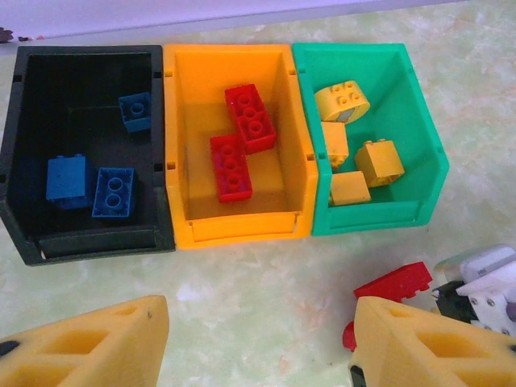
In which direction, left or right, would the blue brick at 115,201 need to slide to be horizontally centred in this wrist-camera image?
right
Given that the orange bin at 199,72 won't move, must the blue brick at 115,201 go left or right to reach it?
right
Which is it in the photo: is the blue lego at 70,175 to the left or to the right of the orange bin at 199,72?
left
